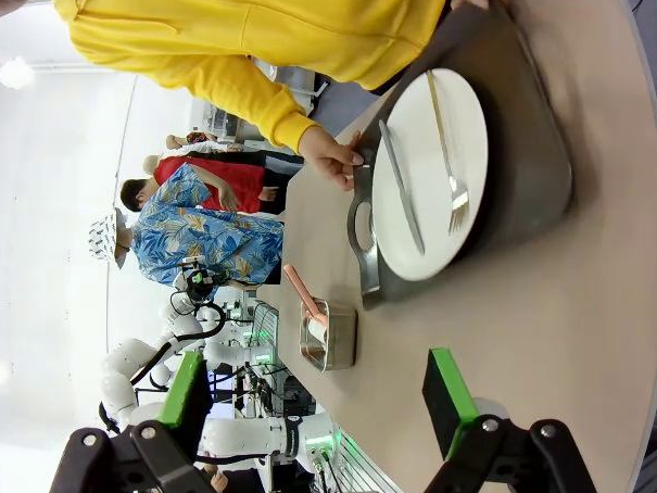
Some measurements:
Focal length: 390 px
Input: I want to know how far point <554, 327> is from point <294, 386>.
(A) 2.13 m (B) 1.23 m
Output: (A)
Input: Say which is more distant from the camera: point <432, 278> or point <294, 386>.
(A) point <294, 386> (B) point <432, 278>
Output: (A)
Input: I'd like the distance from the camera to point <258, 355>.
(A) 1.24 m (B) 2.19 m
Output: (B)
